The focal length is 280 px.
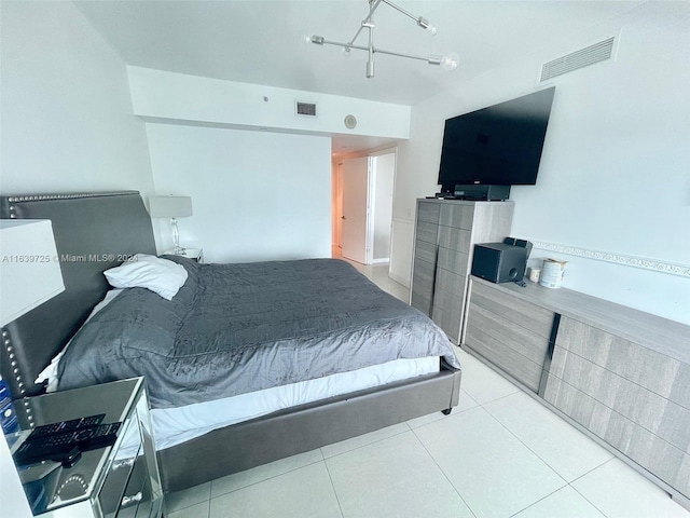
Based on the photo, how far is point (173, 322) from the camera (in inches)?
59.1

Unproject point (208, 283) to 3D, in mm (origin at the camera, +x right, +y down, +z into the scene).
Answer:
(-1137, 202, 2303)

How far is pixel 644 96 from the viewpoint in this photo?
1.72 m

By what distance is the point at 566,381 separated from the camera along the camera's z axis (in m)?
1.81

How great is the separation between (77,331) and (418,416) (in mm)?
1873

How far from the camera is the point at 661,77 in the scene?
64.7 inches

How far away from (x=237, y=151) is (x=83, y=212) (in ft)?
7.33

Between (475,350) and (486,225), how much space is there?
1144 millimetres

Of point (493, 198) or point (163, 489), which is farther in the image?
point (493, 198)

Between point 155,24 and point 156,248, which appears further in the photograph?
point 156,248

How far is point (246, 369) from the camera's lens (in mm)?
1317

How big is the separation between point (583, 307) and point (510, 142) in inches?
56.6

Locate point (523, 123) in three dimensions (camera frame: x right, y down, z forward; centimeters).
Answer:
(148, -112, 229)

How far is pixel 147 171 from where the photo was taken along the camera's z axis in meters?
3.00

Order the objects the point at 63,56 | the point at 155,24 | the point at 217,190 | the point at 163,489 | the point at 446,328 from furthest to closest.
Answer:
1. the point at 217,190
2. the point at 446,328
3. the point at 155,24
4. the point at 63,56
5. the point at 163,489

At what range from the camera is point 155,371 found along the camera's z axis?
3.98ft

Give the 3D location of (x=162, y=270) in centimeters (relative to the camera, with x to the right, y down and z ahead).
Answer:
(-117, 7, 178)

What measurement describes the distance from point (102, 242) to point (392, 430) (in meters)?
2.11

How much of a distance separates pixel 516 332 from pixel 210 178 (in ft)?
11.7

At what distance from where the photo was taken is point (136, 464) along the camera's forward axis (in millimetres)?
1179

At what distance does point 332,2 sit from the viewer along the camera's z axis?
1.75 meters

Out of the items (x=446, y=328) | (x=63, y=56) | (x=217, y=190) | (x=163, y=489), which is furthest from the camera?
(x=217, y=190)
